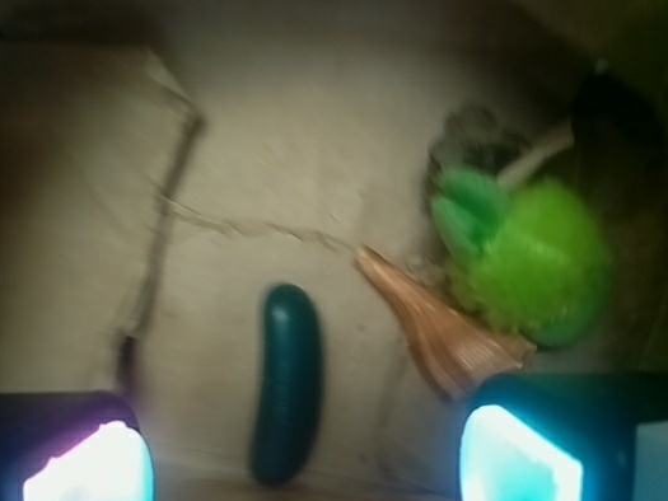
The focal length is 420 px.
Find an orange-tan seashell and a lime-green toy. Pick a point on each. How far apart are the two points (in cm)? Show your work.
Orange-tan seashell: pixel (453, 350), depth ≈ 13.9 cm
Lime-green toy: pixel (529, 267), depth ≈ 11.5 cm
Gap across the image ≈ 3.0 cm
Depth gap = 13.9 − 11.5 = 2.4 cm
Straight-line distance = √(gap across the image² + depth gap²) = √(3.0² + 2.4²) = 3.8 cm
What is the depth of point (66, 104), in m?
0.164
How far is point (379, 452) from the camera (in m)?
0.161
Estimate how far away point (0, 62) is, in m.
0.165
